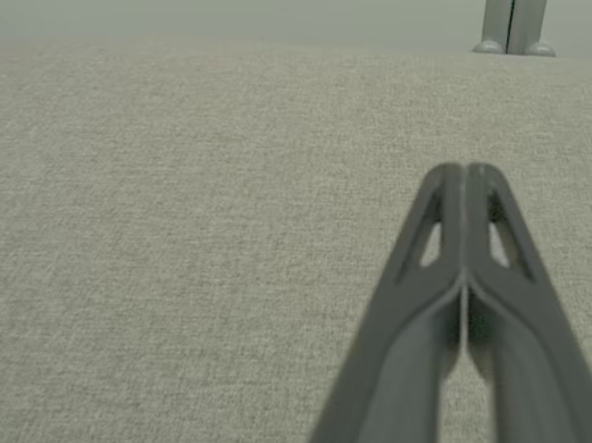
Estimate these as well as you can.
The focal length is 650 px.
the point at (264, 200) observed depth - 0.309 meters
closer one (the point at (163, 12), the point at (97, 406)) - the point at (97, 406)
depth at the point at (190, 339) - 0.253 meters
measured depth of the point at (237, 320) - 0.257 meters
measured depth of the point at (5, 413) - 0.239 meters
